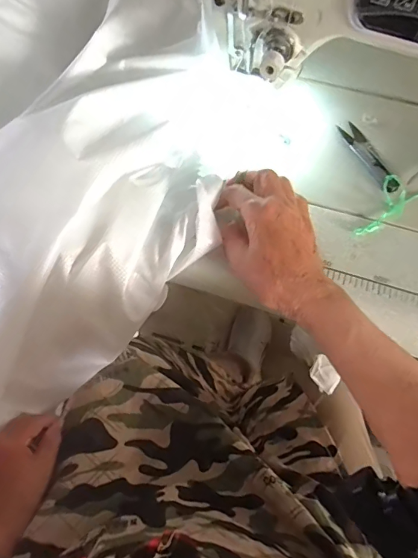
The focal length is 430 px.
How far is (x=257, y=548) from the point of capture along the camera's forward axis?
0.354m

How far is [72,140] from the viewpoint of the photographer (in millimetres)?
348

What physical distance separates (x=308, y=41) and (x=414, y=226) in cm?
18.8

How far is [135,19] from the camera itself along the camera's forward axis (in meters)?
0.453

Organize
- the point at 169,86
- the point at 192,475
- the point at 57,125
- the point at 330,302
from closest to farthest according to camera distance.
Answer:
1. the point at 330,302
2. the point at 57,125
3. the point at 169,86
4. the point at 192,475

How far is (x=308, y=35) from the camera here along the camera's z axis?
12.86 inches

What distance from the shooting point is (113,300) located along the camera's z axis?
37.2cm

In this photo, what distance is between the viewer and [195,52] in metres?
0.434

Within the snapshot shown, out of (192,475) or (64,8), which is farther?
(64,8)

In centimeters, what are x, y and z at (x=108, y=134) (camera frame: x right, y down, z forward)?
(-8.7, -12.5, 36.8)

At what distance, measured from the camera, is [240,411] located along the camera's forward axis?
62.4cm

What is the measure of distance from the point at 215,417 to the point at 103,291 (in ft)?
0.685

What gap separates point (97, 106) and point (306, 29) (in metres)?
0.184

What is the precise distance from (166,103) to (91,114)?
77 millimetres

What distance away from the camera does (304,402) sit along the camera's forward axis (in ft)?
1.744

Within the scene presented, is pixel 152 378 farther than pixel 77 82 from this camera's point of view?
Yes

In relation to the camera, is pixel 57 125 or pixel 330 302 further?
pixel 57 125

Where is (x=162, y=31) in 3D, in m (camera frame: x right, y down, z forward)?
(-0.052, -0.282, 0.484)

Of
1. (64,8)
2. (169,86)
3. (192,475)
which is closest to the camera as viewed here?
(169,86)

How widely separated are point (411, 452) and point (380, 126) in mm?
332

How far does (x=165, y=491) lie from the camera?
0.422 meters

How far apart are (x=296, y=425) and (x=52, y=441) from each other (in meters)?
0.279

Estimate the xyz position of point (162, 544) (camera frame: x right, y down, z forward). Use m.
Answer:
(-0.034, 0.192, 0.308)
